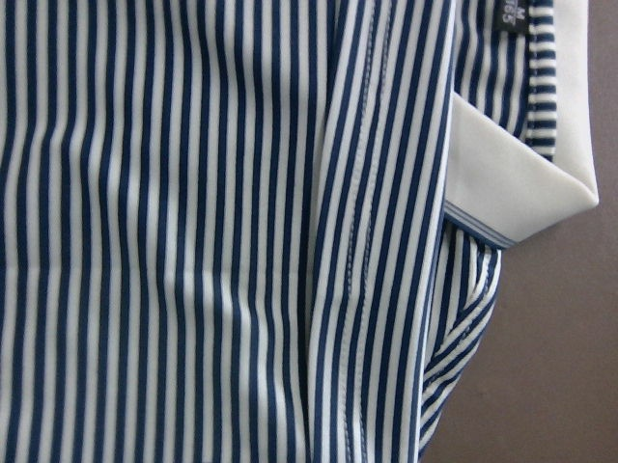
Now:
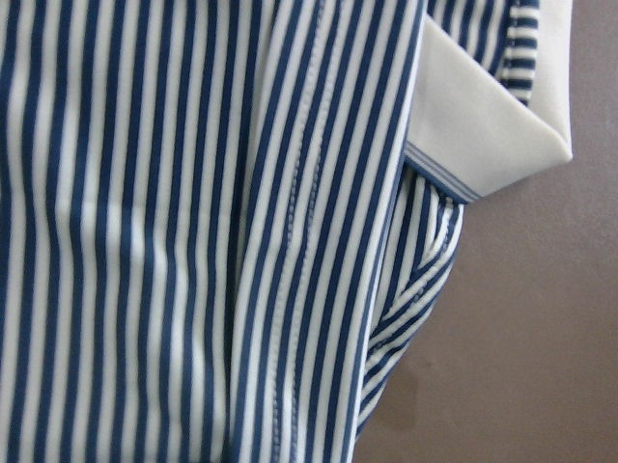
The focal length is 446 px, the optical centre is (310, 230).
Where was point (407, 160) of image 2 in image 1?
[446, 216]
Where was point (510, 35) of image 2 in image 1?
[531, 101]
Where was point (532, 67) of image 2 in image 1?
[554, 126]
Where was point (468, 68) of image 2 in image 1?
[495, 135]
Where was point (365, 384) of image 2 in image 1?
[423, 413]
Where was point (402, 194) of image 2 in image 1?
[444, 245]
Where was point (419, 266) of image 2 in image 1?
[464, 307]
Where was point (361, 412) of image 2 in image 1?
[421, 439]
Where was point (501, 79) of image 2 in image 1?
[526, 139]
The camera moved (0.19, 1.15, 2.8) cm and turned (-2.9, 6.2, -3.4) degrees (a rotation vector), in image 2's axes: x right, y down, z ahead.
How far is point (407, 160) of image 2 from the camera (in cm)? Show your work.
Match in image 1: (446, 216)
Lens distortion: small
Corrected for the turn = (446, 216) rotated by (2.9, -6.2, 3.4) degrees = (396, 201)
Parallax in y = 201 - 160 = 41 px
Pixels from centre = 201 - 230 = -29 px
Depth = (focal length * move down - pixels from centre * move ahead) / parallax = (446 * 1.15 - (-29) * 2.8) / 41 = (512.9 - (-81.2)) / 41 = 594.1 / 41 = 14.5 cm
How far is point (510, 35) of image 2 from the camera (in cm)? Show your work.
Match in image 1: (531, 101)
Lens distortion: small
Corrected for the turn = (531, 101) rotated by (2.9, -6.2, 3.4) degrees = (484, 94)
Parallax in y = 94 - 35 = 59 px
Pixels from centre = 94 - 230 = -136 px
Depth = (focal length * move down - pixels from centre * move ahead) / parallax = (446 * 1.15 - (-136) * 2.8) / 59 = (512.9 - (-380.8)) / 59 = 893.7 / 59 = 15.1 cm
